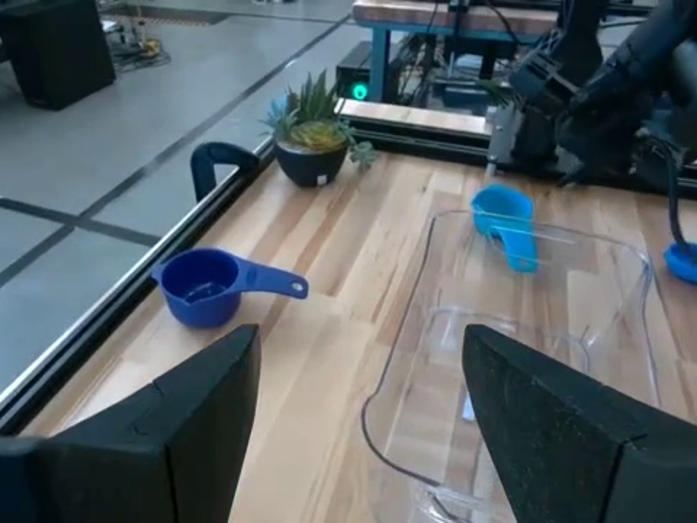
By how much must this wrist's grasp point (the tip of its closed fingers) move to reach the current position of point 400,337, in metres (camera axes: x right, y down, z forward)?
(0.043, 0.052, 0.334)

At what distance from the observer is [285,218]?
0.590 meters

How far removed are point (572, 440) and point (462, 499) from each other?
0.298 meters

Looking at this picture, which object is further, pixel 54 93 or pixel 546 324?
pixel 54 93

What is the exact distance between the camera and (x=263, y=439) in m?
0.359

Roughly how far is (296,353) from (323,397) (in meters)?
0.052

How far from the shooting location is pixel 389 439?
0.363 meters

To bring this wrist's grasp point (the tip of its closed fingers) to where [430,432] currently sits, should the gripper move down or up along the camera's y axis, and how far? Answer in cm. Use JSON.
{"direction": "down", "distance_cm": 11.3}

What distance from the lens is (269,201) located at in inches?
24.52

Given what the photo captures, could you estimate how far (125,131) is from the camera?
2.882m

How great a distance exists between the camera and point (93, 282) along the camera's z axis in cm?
178.3

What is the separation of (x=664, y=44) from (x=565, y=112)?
9.2cm

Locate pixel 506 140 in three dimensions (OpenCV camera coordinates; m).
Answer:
(0.237, -0.183, 0.721)

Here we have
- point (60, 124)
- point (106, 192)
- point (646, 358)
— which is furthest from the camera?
point (60, 124)

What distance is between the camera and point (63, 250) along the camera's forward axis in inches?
76.34

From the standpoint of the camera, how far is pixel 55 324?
1.601 metres

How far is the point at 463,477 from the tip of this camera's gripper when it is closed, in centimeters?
28.1

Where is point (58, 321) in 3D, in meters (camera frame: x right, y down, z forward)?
(-1.032, 0.215, 1.614)

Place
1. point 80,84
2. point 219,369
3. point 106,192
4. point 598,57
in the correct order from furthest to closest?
point 80,84 > point 106,192 > point 598,57 > point 219,369

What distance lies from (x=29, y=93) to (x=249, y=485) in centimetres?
369.9

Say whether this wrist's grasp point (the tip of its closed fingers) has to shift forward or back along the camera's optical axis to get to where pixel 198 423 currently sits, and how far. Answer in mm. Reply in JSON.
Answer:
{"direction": "back", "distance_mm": 45}

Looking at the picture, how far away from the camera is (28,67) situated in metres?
2.950

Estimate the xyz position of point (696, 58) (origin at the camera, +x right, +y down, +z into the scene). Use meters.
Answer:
(0.252, -0.147, 0.352)

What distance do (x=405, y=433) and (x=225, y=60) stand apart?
4.246 metres

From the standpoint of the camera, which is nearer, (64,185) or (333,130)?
(333,130)

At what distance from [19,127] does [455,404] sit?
3.472 m

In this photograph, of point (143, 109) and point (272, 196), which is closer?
point (272, 196)
